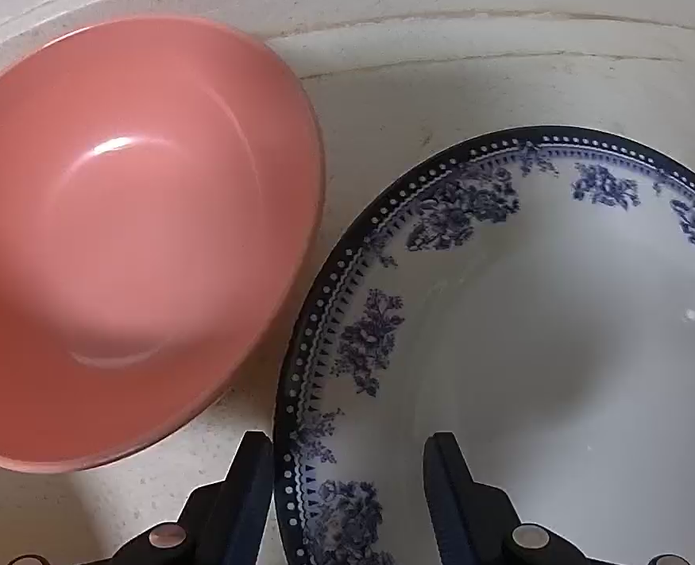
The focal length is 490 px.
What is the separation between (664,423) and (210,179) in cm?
16.6

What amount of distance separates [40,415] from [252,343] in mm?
60

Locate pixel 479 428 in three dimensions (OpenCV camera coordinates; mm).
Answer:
(38, 42, 133)

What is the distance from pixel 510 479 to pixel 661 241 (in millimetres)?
104

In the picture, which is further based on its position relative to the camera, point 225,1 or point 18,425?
point 225,1

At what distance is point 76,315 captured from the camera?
5.05 inches

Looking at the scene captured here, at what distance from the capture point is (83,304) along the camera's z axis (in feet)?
0.426

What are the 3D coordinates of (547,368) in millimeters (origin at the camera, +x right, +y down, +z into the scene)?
(62, 26, 140)

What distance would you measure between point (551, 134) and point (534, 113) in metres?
0.026

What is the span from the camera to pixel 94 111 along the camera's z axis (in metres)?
0.132

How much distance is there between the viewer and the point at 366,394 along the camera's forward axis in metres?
0.128

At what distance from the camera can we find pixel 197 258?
135mm

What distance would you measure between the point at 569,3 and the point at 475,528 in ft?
0.776

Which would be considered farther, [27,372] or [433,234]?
[433,234]

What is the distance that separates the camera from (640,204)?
15.4 cm

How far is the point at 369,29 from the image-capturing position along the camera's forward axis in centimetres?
18.8

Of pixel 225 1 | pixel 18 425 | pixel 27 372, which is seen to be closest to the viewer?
pixel 18 425

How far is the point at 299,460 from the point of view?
0.117m

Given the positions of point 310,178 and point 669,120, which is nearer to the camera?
point 310,178

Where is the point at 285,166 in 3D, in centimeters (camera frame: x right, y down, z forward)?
(-1.5, -2.8, 11.6)

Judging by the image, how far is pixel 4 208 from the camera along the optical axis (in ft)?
0.413

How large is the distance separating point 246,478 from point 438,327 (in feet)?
0.238

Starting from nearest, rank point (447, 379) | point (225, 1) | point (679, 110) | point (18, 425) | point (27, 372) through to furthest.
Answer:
point (18, 425) → point (27, 372) → point (447, 379) → point (225, 1) → point (679, 110)
